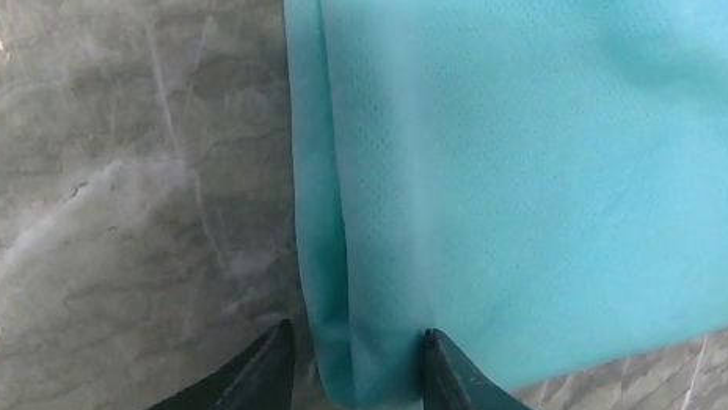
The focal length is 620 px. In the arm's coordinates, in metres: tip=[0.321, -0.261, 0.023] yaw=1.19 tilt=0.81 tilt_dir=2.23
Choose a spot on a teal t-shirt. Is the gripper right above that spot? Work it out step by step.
Teal t-shirt: pixel (589, 109)
Going straight down, the gripper lands at: (353, 339)
Error right in the picture ≈ 0.067 m
Error up in the picture ≈ 0.056 m
Picture right, in the arm's axes = (cos(yaw), sin(yaw)) = (cos(1.19), sin(1.19)) = (0.372, 0.928)
Picture up, in the arm's axes = (-sin(yaw), cos(yaw)) = (-0.928, 0.372)
Move = error right × picture right + error up × picture up = 0.067 × (0.372, 0.928) + 0.056 × (-0.928, 0.372) = (-0.027, 0.083) m
Target = tip + move = (0.321, -0.261) + (-0.027, 0.083) = (0.294, -0.178) m
Distance to move = √((-0.027)² + 0.083²) = 0.087 m
Lined up (within 0.02 m)? 0.087 ≥ 0.02, so no
